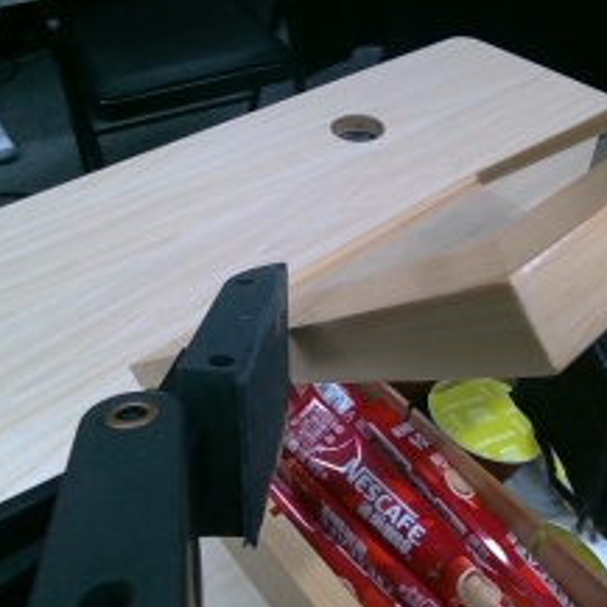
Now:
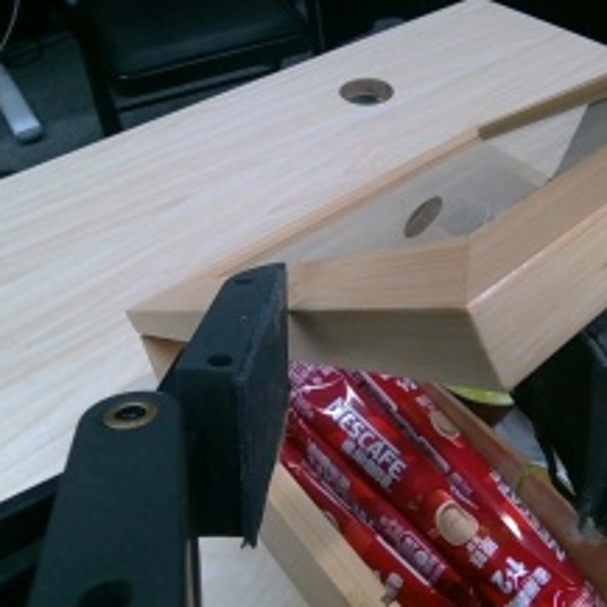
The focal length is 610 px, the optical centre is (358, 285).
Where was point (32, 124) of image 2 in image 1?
[5, 145]
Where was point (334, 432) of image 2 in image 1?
[349, 494]
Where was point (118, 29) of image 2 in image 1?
[99, 53]
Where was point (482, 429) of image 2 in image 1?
[497, 489]
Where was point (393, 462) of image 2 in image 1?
[411, 527]
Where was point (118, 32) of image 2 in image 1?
[99, 56]
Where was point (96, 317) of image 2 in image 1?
[88, 361]
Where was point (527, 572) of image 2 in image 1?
out of view
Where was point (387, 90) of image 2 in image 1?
[378, 127]
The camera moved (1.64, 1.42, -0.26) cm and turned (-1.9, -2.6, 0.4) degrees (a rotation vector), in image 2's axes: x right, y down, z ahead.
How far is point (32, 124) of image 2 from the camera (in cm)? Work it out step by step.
Match in image 1: (5, 145)
Lens distortion: small
Corrected for the turn = (5, 145) rotated by (1.9, 2.6, -0.4) degrees = (37, 130)
Disparity in y = 130 - 124 = 6 px, too small to triangulate
Depth: about 162.1 cm
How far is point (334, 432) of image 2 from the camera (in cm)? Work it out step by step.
Match in image 1: (349, 494)
Lens distortion: small
Corrected for the turn = (349, 494) rotated by (1.9, 2.6, -0.4) degrees = (378, 472)
Disparity in x = 378 - 334 = 44 px
Pixels from centre = 378 - 358 = 20 px
Depth = (focal length * move right - pixels from centre * move ahead) / disparity = (610 * 1.64 - 20 * (-0.26)) / 44 = (1000.4 - (-5.2)) / 44 = 1005.6 / 44 = 22.9 cm
